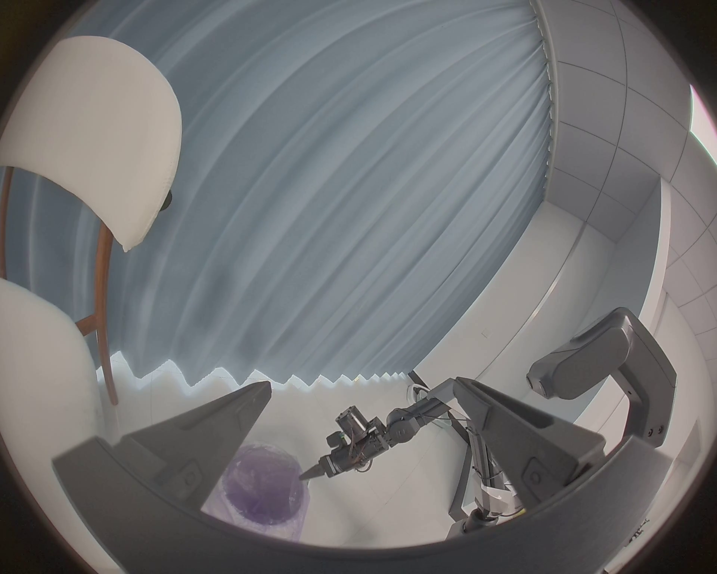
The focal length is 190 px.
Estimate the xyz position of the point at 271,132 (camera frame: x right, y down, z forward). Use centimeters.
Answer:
(-19.3, -34.1, 33.4)

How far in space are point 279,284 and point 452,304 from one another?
1.333m

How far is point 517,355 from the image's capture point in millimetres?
1540

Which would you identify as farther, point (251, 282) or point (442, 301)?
point (442, 301)

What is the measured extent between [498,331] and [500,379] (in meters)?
0.496

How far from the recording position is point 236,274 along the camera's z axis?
0.474 m

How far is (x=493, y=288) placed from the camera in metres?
1.825

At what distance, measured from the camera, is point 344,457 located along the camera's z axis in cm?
35.1

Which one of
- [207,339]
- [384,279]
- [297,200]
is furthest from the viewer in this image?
[384,279]

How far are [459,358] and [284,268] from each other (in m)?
2.008

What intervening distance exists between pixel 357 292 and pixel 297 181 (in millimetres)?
473

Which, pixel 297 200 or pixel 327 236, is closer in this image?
pixel 297 200

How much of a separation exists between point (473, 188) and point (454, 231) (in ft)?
0.749

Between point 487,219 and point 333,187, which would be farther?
point 487,219

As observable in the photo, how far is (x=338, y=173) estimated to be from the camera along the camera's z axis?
1.611ft

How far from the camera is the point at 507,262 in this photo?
5.854 ft

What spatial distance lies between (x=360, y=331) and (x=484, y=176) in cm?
99.7

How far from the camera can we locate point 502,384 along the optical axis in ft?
5.033

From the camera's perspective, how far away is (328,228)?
55.6cm

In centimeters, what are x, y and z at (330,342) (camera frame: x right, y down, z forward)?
(-13.3, 26.4, 90.1)

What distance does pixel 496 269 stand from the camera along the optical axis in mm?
1726

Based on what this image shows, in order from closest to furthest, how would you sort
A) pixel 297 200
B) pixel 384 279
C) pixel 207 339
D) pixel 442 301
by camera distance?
pixel 297 200 → pixel 207 339 → pixel 384 279 → pixel 442 301

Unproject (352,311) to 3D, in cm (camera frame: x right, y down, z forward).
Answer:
(-2.5, 10.7, 84.0)
